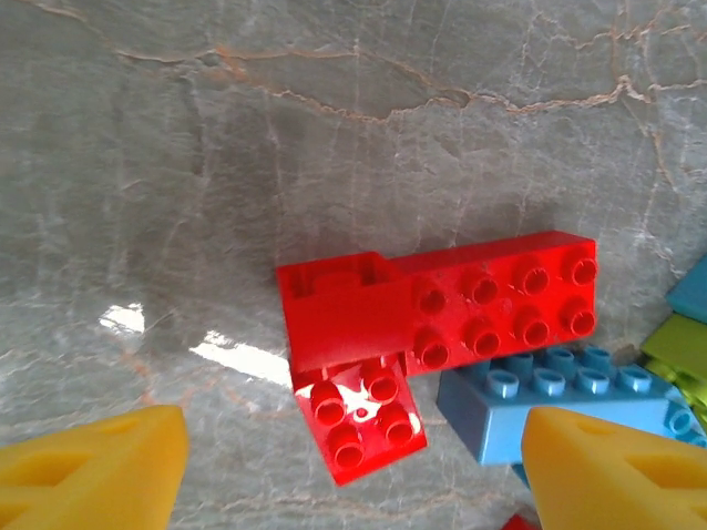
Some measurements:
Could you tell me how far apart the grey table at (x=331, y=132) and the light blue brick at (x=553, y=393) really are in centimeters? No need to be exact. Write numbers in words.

ten centimetres

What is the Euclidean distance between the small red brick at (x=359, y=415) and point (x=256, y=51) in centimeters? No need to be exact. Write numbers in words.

eleven centimetres

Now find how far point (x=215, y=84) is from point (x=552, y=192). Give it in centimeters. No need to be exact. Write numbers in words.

eleven centimetres

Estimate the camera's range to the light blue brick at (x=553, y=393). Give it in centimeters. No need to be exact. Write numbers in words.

thirteen centimetres

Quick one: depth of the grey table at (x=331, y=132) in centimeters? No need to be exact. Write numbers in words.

thirteen centimetres

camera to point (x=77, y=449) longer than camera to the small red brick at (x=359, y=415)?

no

